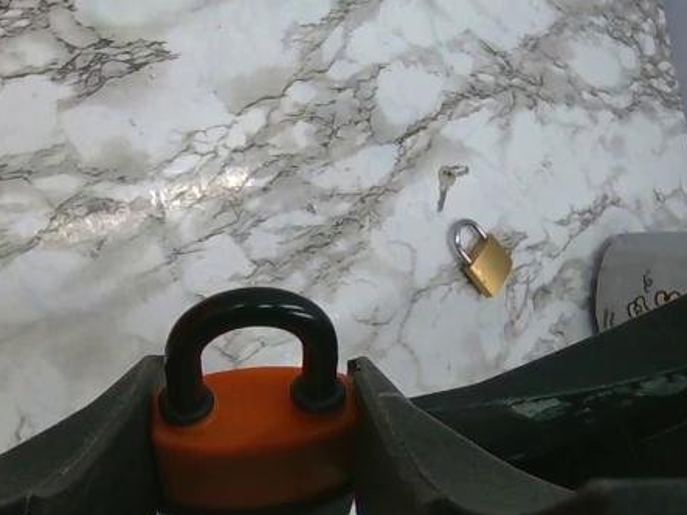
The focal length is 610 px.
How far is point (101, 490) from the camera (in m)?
0.09
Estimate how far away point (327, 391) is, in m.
0.12
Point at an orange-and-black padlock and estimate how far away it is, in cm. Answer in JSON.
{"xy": [252, 449], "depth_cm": 11.3}
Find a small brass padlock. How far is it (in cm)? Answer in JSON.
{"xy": [483, 259], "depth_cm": 44.0}
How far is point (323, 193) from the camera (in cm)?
38.3
